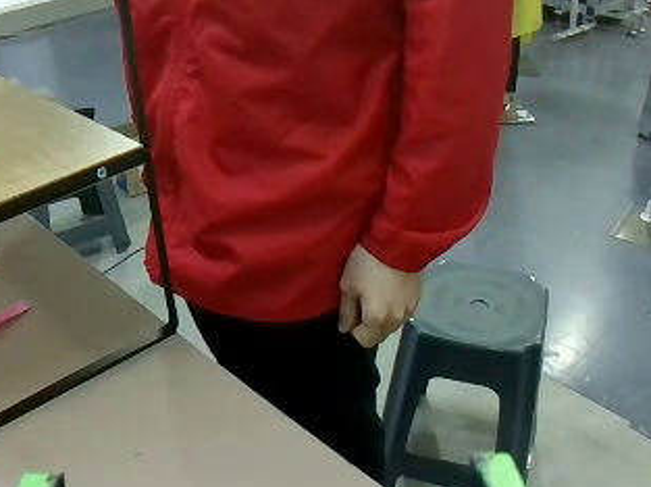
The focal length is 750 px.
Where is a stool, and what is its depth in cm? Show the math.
Position in the image: (479, 325)
Edge pixels: (393, 371), (538, 389)
Size in pixels = √((538 − 393)² + (389 − 371)²) = 146 px
Physical size ≈ 26.8 cm
Depth = focal length × physical size ÷ size in pixels = 750 × 26.8 ÷ 146 = 137.7 cm
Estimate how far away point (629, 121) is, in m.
2.959
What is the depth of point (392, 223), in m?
0.583
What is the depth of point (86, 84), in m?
3.513
